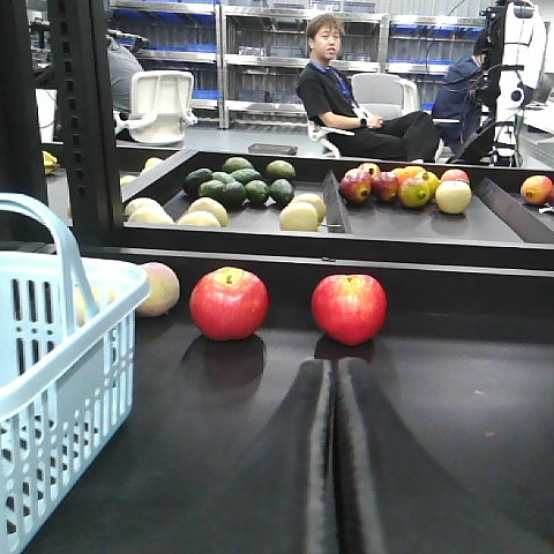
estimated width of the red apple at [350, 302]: 9.6 cm
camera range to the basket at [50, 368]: 38.6 cm
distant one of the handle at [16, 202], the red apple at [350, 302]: the red apple
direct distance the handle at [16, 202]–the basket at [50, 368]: 15.0 cm
